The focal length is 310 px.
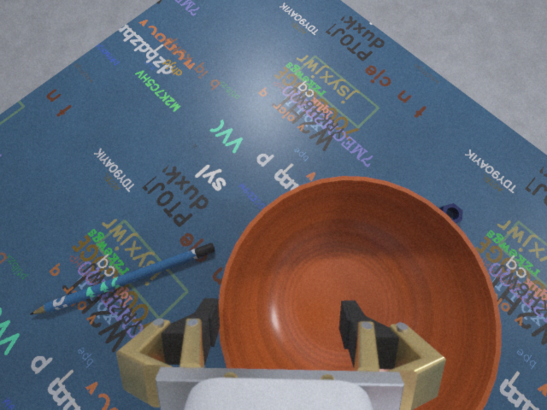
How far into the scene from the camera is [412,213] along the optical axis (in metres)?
0.22

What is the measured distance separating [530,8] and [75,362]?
1.66 metres

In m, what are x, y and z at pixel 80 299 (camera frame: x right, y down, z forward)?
(-0.150, 0.073, 0.237)

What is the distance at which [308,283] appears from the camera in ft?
0.80

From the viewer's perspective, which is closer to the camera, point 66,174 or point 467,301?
point 467,301

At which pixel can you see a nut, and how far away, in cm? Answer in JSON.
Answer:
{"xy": [454, 211], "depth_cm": 25.8}

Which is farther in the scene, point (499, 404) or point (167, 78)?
point (167, 78)

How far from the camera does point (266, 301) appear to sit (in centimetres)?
23.0

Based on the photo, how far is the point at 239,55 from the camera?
304 millimetres

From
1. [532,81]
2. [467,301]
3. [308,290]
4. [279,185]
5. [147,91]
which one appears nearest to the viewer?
[467,301]

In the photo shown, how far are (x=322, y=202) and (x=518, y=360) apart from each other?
192 mm

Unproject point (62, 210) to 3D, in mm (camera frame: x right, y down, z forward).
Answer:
(-181, 5, 262)

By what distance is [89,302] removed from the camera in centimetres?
24.3

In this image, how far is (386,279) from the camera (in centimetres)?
24.2

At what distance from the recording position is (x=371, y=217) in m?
0.24

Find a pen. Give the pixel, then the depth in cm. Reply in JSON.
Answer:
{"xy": [125, 279], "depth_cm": 23.9}

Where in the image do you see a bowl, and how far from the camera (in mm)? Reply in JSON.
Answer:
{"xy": [367, 266], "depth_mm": 246}

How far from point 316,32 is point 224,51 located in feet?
0.32

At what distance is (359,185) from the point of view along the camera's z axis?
21.5 centimetres

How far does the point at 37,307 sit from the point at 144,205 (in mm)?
113
